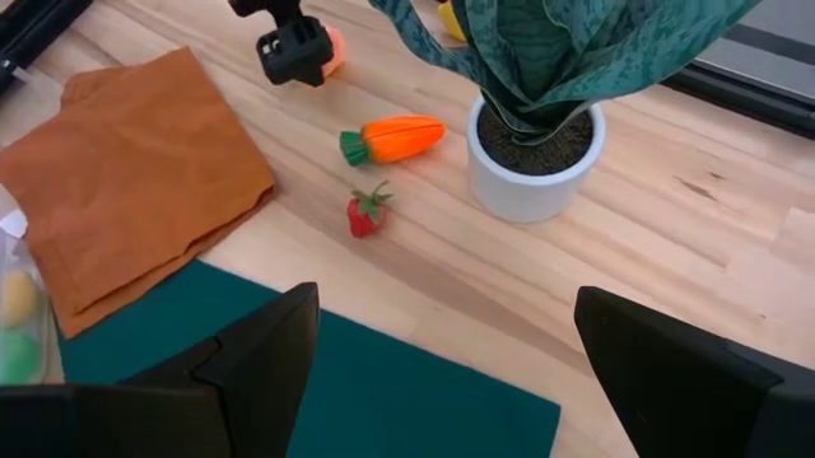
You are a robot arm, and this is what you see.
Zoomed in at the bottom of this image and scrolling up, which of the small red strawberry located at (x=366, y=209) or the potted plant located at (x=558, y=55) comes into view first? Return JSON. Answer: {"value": "the small red strawberry"}
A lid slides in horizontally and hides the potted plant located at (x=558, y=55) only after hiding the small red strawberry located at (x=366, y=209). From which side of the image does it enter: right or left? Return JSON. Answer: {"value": "left"}
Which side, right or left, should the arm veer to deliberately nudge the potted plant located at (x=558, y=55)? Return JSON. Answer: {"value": "right"}
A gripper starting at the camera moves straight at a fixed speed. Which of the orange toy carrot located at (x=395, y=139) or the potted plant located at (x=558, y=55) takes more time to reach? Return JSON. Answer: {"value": "the orange toy carrot"}
